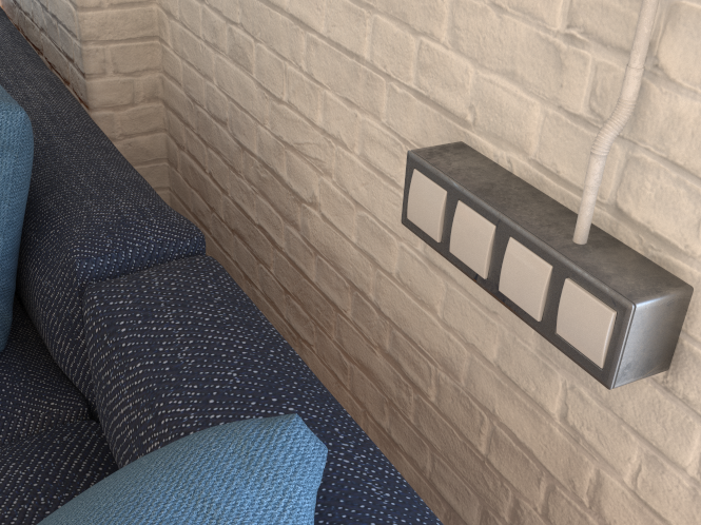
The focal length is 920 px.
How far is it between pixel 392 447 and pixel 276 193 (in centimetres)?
53

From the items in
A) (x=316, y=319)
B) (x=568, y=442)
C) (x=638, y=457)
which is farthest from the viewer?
(x=316, y=319)

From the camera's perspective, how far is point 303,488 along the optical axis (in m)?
0.85

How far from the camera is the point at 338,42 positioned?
4.68 ft

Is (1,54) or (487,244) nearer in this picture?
(487,244)

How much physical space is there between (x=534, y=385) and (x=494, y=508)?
0.24m

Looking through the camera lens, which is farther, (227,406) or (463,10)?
(463,10)

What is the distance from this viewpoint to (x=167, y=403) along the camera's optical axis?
108 cm

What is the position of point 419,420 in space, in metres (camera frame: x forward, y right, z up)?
(1.43, 0.11, -0.25)

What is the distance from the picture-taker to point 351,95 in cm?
142

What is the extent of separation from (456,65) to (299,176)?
53 cm

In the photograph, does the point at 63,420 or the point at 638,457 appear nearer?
the point at 638,457

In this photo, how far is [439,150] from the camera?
116 centimetres

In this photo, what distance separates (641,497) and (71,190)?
989mm

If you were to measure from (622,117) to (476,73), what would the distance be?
0.27 meters

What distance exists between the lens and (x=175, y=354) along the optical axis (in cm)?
114

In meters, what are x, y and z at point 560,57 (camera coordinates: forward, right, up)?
(1.01, 0.22, 0.21)

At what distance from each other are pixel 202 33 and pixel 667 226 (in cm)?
125

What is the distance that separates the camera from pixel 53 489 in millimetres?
1224

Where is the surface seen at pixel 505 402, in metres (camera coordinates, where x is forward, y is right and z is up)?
(1.21, 0.21, -0.19)

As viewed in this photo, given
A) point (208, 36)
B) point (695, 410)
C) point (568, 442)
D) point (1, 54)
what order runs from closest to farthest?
point (695, 410)
point (568, 442)
point (208, 36)
point (1, 54)

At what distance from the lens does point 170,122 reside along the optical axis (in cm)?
223

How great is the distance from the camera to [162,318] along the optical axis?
1.20 metres
